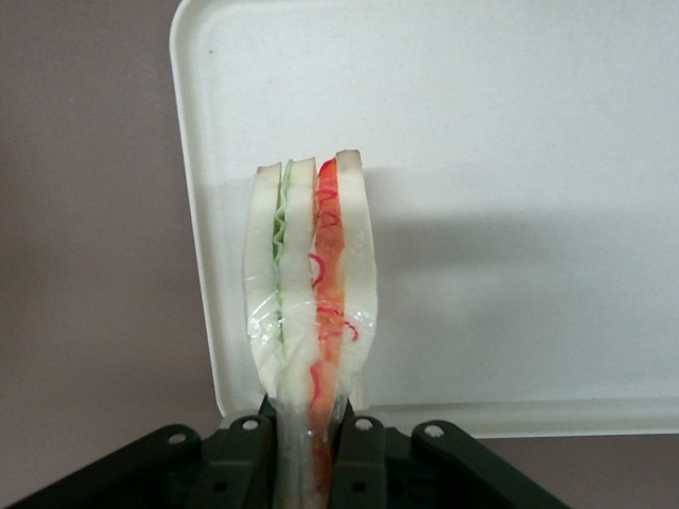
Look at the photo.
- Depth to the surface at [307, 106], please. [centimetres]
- 22.3 centimetres.
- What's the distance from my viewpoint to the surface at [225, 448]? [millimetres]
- 107 millimetres.
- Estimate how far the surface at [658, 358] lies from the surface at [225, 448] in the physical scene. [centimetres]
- 27.2 centimetres.
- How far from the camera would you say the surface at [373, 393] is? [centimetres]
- 26.4 centimetres.
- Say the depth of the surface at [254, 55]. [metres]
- 0.218 metres.
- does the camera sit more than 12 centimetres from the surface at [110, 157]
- Yes.
